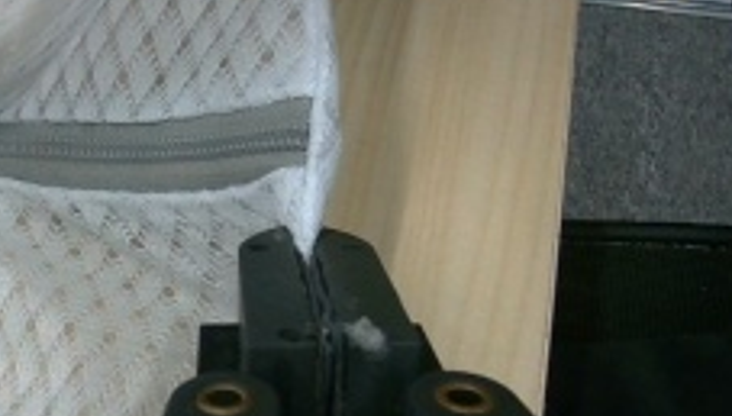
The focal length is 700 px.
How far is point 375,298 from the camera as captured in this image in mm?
85

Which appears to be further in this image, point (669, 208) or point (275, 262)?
point (669, 208)

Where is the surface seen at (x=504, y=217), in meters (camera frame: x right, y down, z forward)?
(0.025, 0.002, 0.140)

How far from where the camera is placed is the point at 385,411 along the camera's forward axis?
7.7 centimetres

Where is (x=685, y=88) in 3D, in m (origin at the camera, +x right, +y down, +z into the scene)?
(0.343, -0.130, 0.841)

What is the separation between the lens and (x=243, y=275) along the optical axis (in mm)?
90

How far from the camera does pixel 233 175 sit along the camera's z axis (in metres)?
0.125

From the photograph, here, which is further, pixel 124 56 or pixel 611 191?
pixel 611 191

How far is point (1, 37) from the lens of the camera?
157 mm

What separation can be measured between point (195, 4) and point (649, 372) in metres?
0.153

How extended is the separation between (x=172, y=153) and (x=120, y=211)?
0.59 inches

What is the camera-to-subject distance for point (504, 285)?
13.2 centimetres

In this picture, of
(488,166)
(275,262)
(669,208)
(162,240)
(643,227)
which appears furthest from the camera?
(669,208)

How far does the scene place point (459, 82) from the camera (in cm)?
15.7

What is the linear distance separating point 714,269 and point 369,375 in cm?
22.7

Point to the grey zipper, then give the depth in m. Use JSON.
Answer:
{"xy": [111, 149], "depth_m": 0.140}

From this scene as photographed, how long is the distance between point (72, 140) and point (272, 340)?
87mm

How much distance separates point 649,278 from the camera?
0.265m
